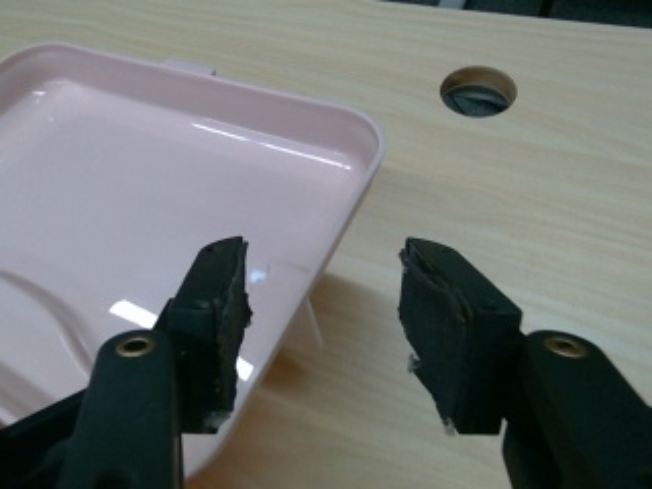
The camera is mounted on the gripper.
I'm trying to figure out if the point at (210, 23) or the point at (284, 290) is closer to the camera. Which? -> The point at (284, 290).
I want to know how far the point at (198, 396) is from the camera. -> About 7 cm.
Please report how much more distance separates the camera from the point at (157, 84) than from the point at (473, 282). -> About 13 cm.
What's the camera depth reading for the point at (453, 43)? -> About 34 cm.
